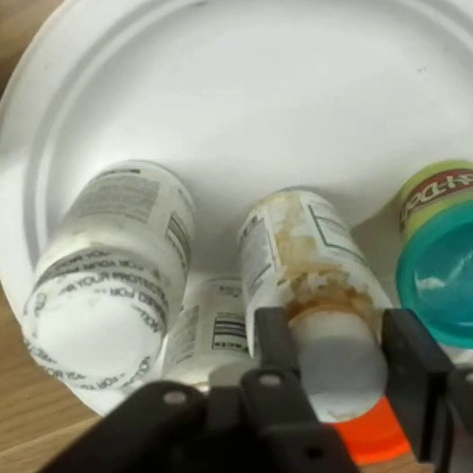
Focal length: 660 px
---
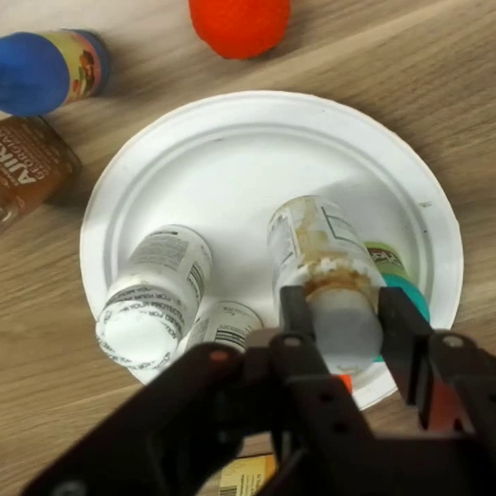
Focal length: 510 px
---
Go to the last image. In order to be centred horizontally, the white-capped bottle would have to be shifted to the right.
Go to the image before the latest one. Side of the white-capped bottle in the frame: left.
